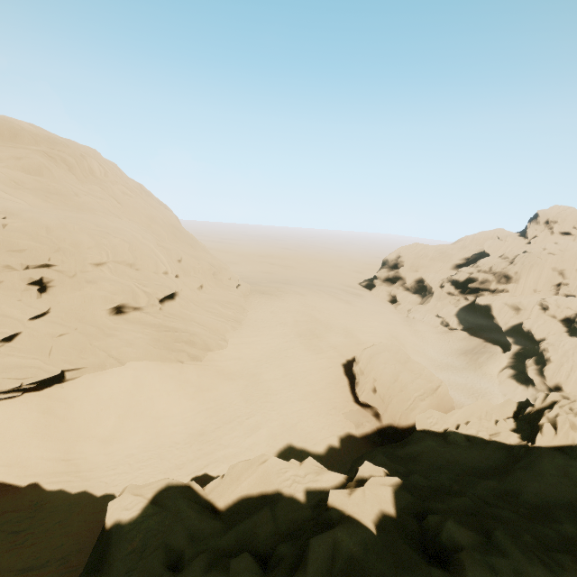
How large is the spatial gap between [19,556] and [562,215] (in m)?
87.0

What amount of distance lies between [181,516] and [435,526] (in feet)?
19.3

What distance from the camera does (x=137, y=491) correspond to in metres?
7.73

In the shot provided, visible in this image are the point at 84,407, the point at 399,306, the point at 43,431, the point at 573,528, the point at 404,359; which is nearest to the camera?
the point at 573,528

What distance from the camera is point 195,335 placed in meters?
28.2

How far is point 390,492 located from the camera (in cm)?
668

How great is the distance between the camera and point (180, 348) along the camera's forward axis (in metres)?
26.2

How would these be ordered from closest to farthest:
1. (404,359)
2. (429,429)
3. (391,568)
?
(391,568) < (429,429) < (404,359)

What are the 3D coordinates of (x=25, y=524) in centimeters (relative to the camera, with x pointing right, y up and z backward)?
(-1279, -1147, -1404)

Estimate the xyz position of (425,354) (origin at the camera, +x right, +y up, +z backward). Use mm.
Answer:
(20745, -9999, -43531)

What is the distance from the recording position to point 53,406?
60.8 feet

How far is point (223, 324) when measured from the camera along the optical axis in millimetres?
32625

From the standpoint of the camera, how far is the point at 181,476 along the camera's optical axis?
1900cm

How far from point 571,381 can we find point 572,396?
20730mm

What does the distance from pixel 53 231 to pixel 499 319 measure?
58.9m

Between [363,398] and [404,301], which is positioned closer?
[363,398]

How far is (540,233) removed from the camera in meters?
60.2

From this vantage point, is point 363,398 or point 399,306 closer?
point 363,398

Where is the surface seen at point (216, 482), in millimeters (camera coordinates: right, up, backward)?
(-2071, -5614, -8336)

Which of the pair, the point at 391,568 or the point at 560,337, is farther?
the point at 560,337

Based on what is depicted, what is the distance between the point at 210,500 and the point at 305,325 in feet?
104

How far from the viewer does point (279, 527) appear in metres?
6.70

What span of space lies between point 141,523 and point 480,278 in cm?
6582
